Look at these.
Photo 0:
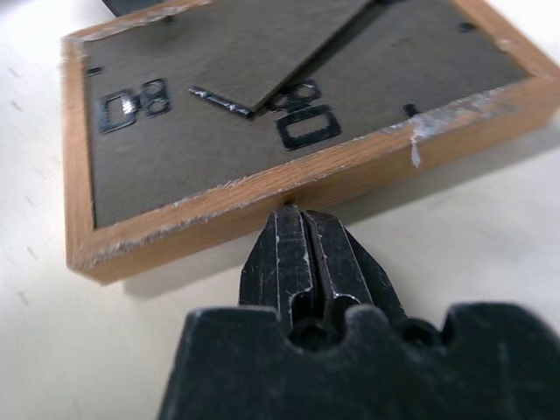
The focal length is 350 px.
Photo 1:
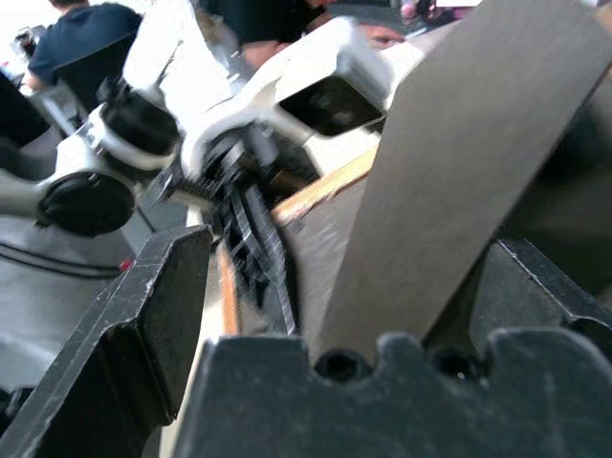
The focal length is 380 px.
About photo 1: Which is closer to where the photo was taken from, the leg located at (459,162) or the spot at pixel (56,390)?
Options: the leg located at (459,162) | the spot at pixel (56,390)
the spot at pixel (56,390)
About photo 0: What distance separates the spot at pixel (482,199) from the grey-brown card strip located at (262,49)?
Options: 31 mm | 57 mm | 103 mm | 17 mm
103 mm
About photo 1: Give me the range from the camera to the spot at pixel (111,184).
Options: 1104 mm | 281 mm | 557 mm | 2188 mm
281 mm
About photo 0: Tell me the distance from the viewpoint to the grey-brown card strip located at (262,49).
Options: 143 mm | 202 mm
143 mm
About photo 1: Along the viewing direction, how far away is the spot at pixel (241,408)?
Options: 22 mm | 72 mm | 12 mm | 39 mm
39 mm
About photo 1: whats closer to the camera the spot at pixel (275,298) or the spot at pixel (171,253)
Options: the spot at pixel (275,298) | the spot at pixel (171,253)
the spot at pixel (171,253)
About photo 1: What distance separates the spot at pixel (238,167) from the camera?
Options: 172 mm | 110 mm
172 mm
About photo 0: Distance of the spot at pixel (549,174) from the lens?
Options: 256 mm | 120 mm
120 mm
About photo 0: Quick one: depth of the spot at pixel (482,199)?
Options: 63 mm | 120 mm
120 mm
